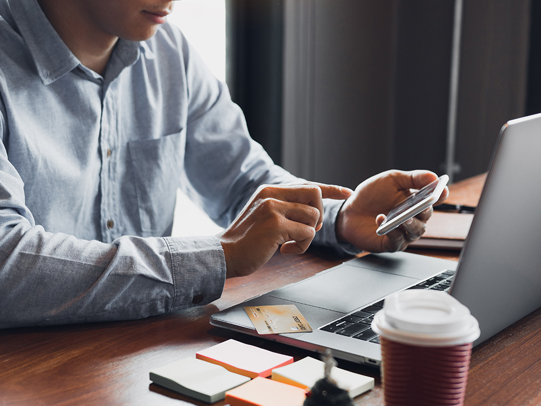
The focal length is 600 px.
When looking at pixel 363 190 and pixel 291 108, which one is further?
pixel 291 108

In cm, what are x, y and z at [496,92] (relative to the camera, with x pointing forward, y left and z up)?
(322, -123, 60)

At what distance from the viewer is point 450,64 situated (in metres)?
3.24

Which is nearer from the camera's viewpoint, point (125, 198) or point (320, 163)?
point (125, 198)

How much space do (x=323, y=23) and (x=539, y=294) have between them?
1.98 meters

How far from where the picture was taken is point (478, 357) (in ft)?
2.14

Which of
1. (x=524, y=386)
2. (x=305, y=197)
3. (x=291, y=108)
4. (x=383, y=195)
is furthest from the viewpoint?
(x=291, y=108)

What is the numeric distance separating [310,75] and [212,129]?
1162mm

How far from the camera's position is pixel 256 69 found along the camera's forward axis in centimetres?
232

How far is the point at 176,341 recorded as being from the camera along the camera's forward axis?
0.72m

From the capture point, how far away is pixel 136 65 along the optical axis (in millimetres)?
1329

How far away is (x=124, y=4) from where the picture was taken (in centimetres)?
111

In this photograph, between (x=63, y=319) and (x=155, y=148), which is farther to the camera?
(x=155, y=148)

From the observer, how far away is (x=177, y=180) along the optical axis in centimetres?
141

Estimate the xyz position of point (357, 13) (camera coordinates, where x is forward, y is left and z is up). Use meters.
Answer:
(2.72, -0.40, 0.86)

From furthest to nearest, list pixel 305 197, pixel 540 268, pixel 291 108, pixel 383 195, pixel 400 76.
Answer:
pixel 400 76, pixel 291 108, pixel 383 195, pixel 305 197, pixel 540 268

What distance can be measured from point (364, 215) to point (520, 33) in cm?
243

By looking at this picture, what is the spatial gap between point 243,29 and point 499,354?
1840 mm

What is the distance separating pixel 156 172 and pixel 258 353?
757 mm

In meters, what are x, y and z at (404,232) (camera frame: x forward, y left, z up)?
(1.03, -0.23, -0.05)

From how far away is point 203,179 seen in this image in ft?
4.75

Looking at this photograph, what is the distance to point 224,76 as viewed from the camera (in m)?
2.35

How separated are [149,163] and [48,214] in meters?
0.25
